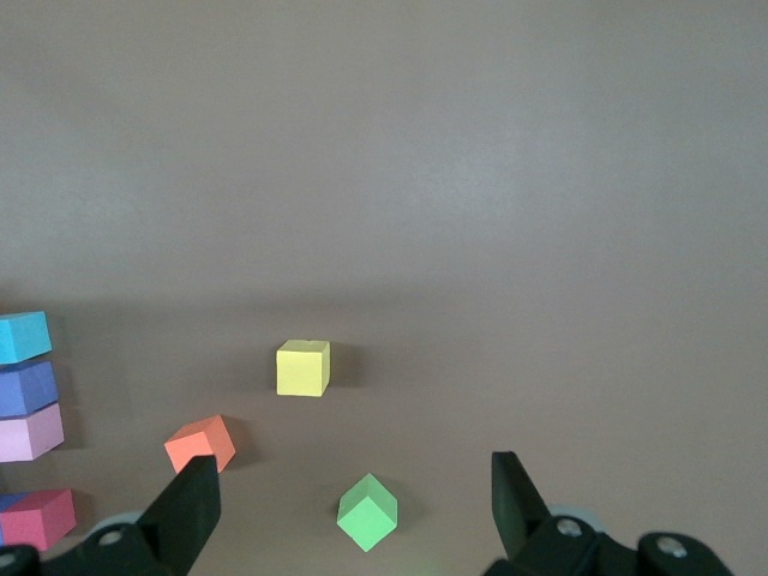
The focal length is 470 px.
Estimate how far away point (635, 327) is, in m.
0.63
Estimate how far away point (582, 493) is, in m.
0.67
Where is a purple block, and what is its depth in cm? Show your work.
Location: (28, 383)
Opposite edges: (28, 362), (28, 414)
Span in pixels = 414 − 362 = 52 px
Actual span ≈ 7.0 cm
Depth = focal length × actual span ÷ span in pixels = 470 × 7.0 ÷ 52 = 63.3 cm
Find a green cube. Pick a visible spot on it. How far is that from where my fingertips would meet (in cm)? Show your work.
Where the fingertips would meet: pixel (356, 458), depth ≈ 16.4 cm
Green cube: pixel (366, 507), depth ≈ 62.6 cm
Forward = object depth − fingertip depth = 62.6 − 16.4 = 46.2 cm
Right of the fingertips ≈ -1.7 cm
Down from the fingertips ≈ 23.4 cm
Total distance = √(forward² + right² + down²) = √(46.2² + (-1.7)² + 23.4²) = 51.8 cm
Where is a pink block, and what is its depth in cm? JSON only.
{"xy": [28, 437], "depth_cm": 62.6}
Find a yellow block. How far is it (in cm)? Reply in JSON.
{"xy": [303, 359], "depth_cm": 59.3}
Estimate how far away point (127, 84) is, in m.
0.62
